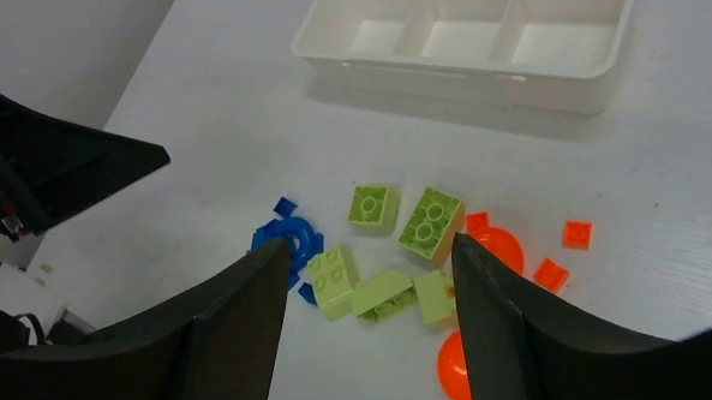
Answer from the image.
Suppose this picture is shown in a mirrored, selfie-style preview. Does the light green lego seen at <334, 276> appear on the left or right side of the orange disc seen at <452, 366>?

right

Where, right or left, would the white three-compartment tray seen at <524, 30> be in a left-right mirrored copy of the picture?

left

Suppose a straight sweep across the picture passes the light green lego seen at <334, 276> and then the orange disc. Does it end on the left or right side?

right

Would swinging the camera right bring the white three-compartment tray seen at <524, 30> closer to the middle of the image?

yes

